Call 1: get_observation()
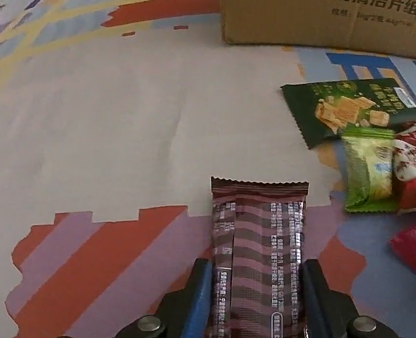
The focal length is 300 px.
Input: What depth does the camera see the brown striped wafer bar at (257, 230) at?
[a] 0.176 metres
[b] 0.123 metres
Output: [b]
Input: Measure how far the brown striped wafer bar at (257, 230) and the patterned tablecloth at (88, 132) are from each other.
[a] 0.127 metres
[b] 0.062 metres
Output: [a]
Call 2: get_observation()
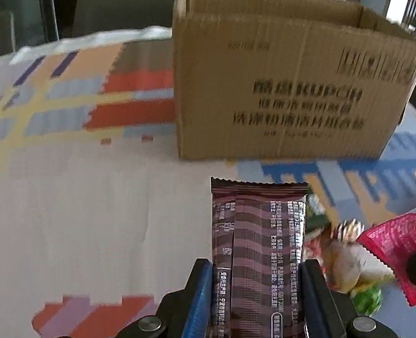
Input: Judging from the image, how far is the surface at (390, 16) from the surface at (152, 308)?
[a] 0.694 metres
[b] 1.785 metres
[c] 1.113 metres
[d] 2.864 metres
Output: [d]
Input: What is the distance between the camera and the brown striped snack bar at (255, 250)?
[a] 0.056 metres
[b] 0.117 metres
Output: [b]
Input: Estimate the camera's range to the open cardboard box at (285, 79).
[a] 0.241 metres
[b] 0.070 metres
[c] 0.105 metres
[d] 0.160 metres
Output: [a]
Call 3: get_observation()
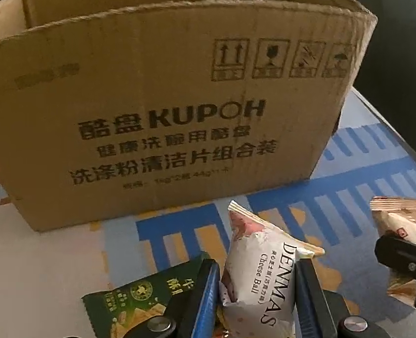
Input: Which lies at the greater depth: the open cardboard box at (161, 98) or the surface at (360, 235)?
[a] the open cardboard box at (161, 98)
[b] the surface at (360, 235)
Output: [b]
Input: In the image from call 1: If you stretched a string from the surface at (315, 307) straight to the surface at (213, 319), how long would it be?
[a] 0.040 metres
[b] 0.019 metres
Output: [a]
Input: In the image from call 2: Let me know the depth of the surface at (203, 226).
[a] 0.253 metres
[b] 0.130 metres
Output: [a]
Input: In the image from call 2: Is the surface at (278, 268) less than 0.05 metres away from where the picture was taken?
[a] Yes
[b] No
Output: [b]
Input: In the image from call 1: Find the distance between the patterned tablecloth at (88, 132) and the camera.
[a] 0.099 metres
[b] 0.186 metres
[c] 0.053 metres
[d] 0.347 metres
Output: [b]
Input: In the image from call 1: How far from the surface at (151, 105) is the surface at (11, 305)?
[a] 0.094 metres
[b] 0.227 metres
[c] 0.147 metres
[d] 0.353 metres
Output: [c]
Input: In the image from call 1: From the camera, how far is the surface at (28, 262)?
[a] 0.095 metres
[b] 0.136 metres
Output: [b]
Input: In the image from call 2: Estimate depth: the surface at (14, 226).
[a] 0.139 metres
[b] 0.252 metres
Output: [b]
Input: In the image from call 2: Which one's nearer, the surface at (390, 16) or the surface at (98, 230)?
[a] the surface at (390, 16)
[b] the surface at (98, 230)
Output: [b]
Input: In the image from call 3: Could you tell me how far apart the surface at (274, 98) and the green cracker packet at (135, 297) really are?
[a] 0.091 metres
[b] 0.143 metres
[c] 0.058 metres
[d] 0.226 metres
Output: [b]
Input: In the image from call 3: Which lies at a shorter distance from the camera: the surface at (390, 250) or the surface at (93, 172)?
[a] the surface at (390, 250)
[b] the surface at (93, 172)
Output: [a]
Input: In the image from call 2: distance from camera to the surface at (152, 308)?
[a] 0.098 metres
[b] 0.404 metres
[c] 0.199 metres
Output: [c]
